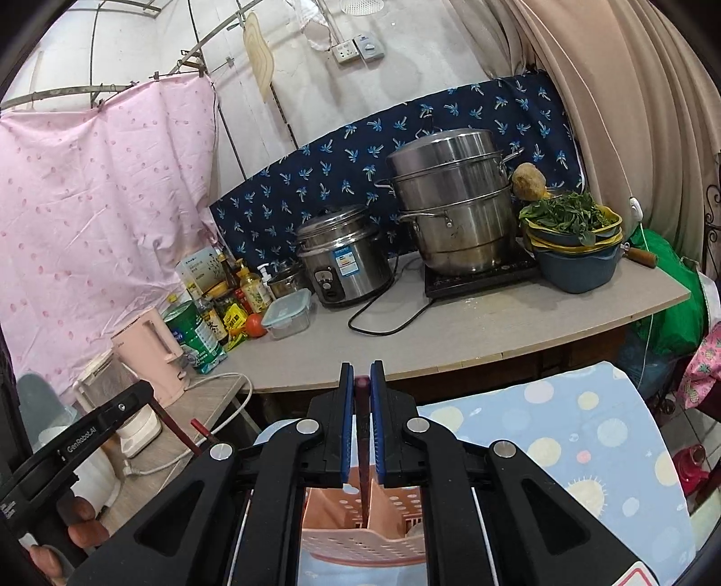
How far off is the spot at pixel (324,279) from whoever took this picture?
approx. 77.1 cm

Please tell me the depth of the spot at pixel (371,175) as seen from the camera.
approx. 88.8 cm

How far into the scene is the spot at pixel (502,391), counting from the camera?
approx. 38.8 cm

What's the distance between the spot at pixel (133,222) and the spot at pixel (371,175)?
approx. 88.4 cm

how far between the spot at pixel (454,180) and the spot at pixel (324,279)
approx. 43.5 cm

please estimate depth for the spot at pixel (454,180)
approx. 51.0 cm

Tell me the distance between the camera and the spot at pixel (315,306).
approx. 91.8 cm

